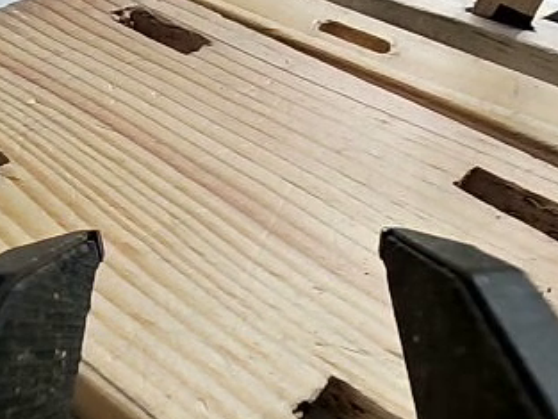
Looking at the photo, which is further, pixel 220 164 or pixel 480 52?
pixel 480 52

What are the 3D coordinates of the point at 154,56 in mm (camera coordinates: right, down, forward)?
(-44, -54, 186)

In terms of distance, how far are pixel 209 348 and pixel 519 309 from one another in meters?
0.065

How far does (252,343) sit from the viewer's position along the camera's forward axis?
0.380 ft

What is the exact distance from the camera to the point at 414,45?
0.220 m

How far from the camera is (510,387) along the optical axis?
6.1cm

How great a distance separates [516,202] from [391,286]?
3.60 inches

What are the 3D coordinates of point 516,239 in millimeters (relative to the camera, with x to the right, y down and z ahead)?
(62, 8, 151)

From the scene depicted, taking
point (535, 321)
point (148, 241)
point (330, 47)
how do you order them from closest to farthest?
point (535, 321) < point (148, 241) < point (330, 47)

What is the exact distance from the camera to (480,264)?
0.249 ft

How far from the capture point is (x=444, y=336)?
76 mm

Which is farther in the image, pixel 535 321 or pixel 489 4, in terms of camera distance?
pixel 489 4

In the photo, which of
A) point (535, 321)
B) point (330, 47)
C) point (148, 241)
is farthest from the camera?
point (330, 47)

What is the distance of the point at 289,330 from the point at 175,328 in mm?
25

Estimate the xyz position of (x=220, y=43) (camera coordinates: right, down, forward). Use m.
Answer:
(-0.022, -0.061, 0.197)

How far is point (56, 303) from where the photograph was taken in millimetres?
77

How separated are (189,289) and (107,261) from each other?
0.021 m

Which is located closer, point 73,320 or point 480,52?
point 73,320

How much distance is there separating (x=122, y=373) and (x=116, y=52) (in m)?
0.120

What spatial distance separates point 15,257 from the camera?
0.077m

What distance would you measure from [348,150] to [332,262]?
1.78 inches

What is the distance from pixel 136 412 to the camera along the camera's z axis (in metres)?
0.102

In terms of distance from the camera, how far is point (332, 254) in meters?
0.137
